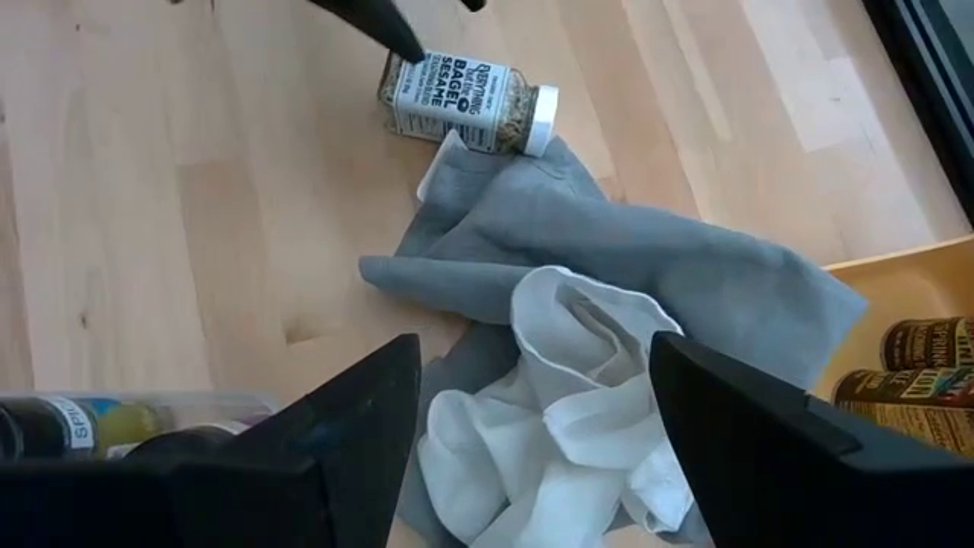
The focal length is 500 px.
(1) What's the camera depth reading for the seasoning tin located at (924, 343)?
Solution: around 30 cm
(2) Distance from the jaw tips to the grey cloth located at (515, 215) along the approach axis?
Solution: around 16 cm
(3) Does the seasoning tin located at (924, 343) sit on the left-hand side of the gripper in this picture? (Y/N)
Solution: N
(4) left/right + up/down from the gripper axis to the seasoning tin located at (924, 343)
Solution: 26 cm to the right / 9 cm down
